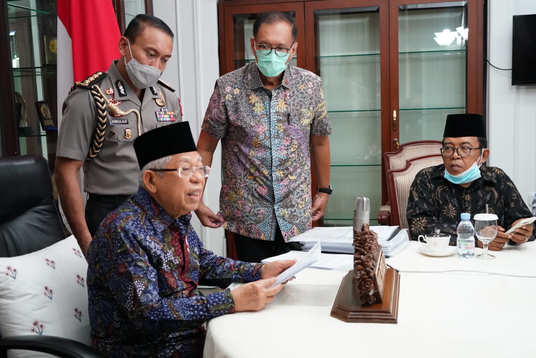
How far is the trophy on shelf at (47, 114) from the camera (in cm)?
270.7
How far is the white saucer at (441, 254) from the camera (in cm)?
180.9
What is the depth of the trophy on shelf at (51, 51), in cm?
280.5
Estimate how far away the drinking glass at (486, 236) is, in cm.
178.5
